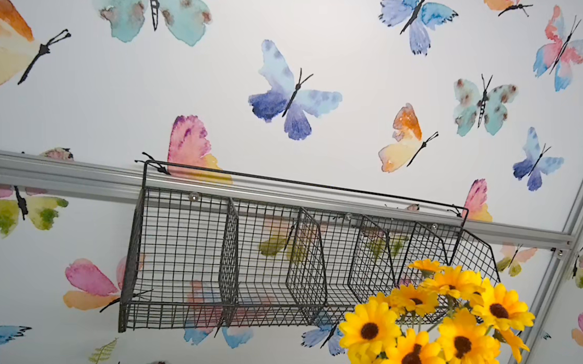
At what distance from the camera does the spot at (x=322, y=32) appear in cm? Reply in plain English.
Seen from the camera, the spot at (x=322, y=32) lies at a depth of 52.1 cm.
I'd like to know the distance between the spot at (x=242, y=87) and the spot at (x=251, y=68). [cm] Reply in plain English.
The estimated distance from the spot at (x=251, y=68) to the spot at (x=242, y=87) is 2.7 cm.
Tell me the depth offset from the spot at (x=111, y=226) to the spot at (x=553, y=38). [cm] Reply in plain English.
The extra depth of the spot at (x=553, y=38) over the spot at (x=111, y=226) is 11.2 cm.
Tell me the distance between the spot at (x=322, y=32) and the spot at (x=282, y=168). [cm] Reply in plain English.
The real-world distance between the spot at (x=322, y=32) and the spot at (x=282, y=168) is approximately 19.7 cm.
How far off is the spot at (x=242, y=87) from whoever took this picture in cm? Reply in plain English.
The spot at (x=242, y=87) lies at roughly 51.4 cm from the camera.
